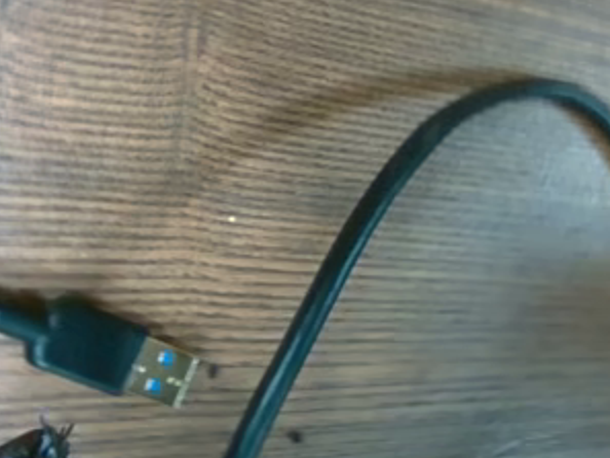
To grasp the USB plug seen at column 99, row 350, the gripper must open about 0.6 inches.
From where the picture was taken, the USB plug seen at column 99, row 350 is about 5.5 inches away.
From one end to the other, the USB plug seen at column 99, row 350 is roughly 1.3 inches.
